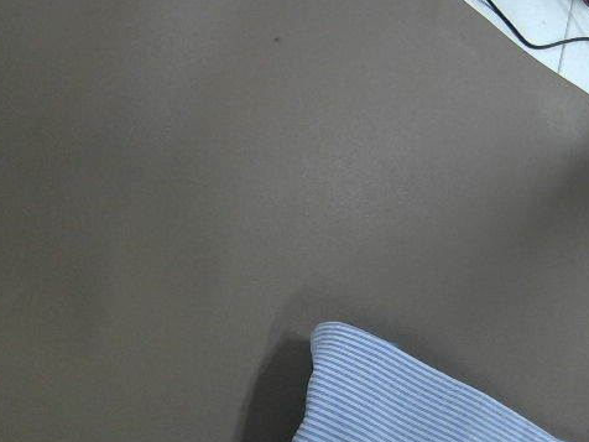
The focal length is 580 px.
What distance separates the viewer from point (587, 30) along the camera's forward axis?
62.9 centimetres

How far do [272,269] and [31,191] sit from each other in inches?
4.18

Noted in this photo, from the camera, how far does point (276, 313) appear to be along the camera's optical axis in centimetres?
25.7

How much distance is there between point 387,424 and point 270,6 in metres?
0.214

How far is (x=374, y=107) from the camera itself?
31.4cm

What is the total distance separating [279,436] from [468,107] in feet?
0.726

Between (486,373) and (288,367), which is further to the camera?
(486,373)

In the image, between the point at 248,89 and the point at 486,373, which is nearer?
the point at 248,89

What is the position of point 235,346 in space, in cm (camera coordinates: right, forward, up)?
(-2.5, 24.5, -5.3)

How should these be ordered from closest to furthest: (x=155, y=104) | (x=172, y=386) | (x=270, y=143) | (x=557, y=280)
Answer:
(x=172, y=386)
(x=155, y=104)
(x=270, y=143)
(x=557, y=280)

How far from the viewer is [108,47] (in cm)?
24.8

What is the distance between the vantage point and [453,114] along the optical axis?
1.122 ft

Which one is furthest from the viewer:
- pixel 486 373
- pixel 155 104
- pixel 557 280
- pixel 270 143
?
pixel 557 280

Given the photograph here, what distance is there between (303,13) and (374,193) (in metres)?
0.104

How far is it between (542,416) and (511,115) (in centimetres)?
17.9

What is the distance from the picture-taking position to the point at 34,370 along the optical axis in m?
0.206

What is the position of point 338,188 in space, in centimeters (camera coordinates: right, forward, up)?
(2.2, 29.0, 1.6)

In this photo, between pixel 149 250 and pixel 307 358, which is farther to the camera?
pixel 307 358

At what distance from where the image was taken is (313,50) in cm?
30.3

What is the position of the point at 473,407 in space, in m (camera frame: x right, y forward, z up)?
(0.089, 0.292, -0.093)

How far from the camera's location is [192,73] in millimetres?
266

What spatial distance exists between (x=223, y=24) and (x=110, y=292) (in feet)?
0.464

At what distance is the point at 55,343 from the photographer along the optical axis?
21.2 cm
